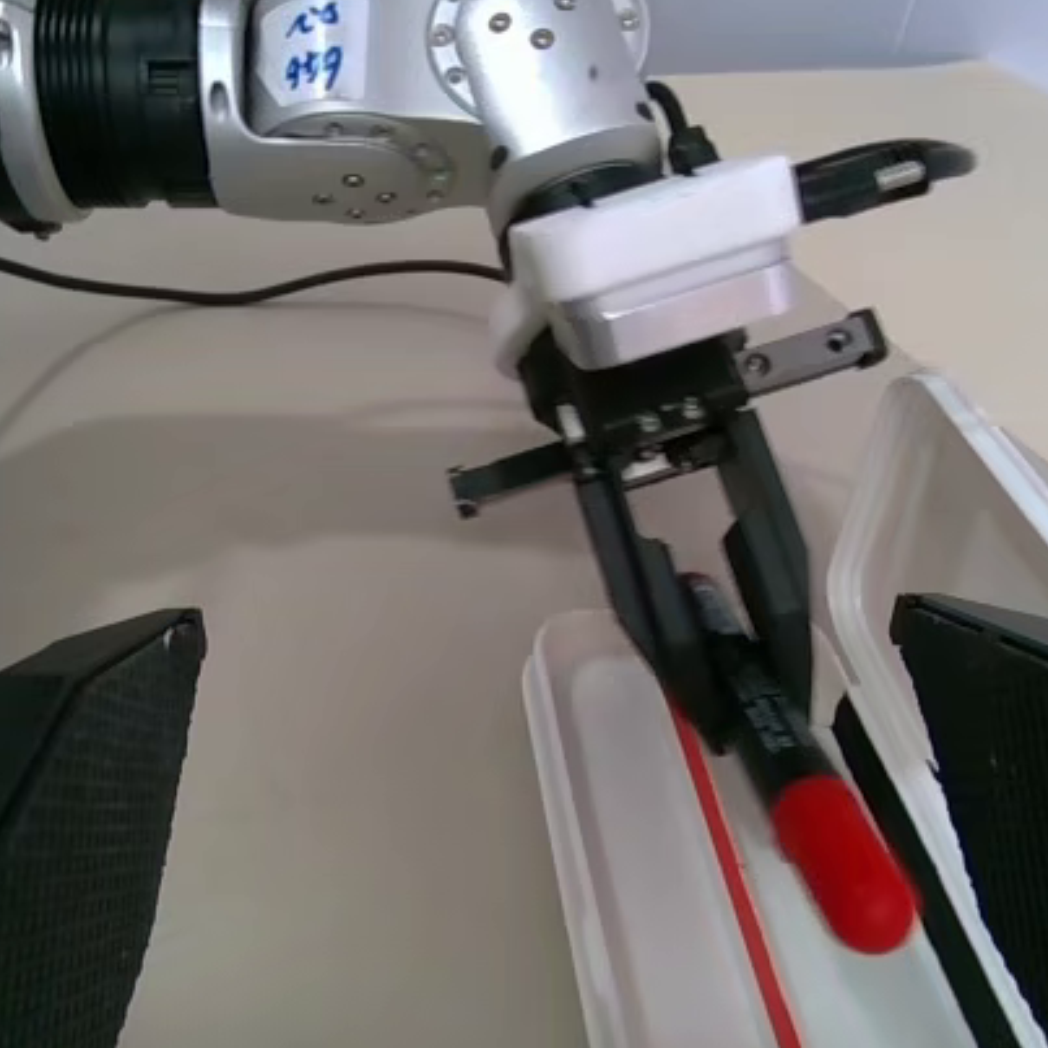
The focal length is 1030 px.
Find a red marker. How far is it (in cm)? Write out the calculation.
Location: (833, 843)
Endpoints: (707, 636), (895, 948)
Size in the image = sqrt((895 - 707)**2 + (948 - 636)**2) = 364 px
Real size ~ 7.9 cm
Distance from the camera = focal length * real size / size in the image = 1030 * 7.9 / 364 = 22.4 cm
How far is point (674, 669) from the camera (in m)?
0.24
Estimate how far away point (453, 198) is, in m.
0.27
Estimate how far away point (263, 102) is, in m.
0.25
